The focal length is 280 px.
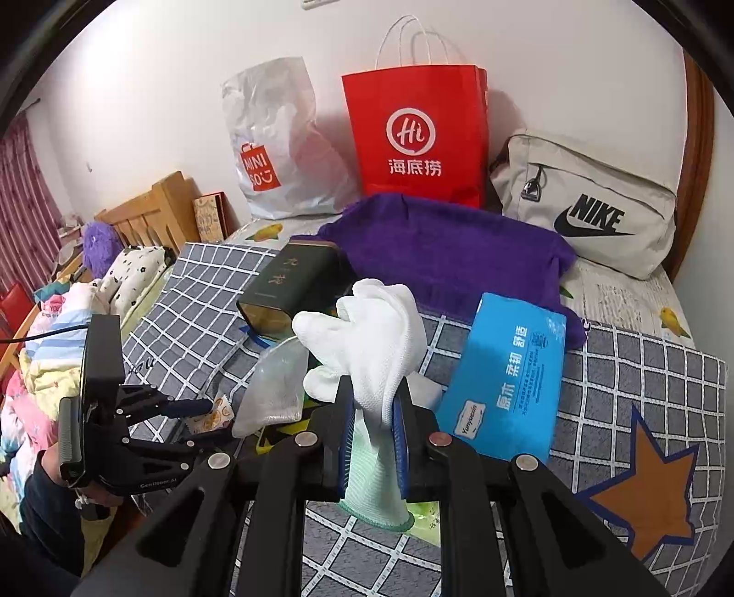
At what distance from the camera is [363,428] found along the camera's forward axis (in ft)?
0.414

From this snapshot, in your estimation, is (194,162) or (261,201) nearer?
(261,201)

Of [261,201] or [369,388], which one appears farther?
[261,201]

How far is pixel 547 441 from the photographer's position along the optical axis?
147 mm

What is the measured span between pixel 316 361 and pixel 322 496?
19.4 centimetres

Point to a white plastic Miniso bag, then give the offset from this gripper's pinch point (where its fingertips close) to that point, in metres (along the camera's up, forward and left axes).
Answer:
(276, 142), offset (0.329, 0.272, 0.167)

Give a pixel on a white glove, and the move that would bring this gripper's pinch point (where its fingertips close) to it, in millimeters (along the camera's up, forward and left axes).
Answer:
(371, 340), offset (24, -4, 2)

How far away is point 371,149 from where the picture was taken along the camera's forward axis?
0.447 m

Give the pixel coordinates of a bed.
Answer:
[642,366]

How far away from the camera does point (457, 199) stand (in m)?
0.442

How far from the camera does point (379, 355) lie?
0.119m

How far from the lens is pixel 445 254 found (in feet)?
1.273

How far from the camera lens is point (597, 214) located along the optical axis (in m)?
0.306

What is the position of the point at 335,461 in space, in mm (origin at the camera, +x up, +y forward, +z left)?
(-40, 69, 10)

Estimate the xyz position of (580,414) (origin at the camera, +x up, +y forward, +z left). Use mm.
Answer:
(-96, 201, -195)

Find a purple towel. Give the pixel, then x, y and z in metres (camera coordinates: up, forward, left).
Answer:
[450, 247], at (0.096, 0.398, -0.114)

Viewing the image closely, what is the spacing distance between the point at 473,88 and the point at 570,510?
0.467 meters

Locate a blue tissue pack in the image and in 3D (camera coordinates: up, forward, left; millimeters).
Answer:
(509, 372), at (-44, 187, -100)

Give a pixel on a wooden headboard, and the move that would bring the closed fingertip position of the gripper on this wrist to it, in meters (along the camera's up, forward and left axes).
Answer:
[155, 216], offset (0.439, 0.744, 0.910)

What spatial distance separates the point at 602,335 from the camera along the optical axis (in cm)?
24.5

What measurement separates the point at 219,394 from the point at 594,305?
1.564ft

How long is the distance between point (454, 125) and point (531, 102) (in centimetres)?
20.1

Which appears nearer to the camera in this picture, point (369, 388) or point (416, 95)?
point (369, 388)
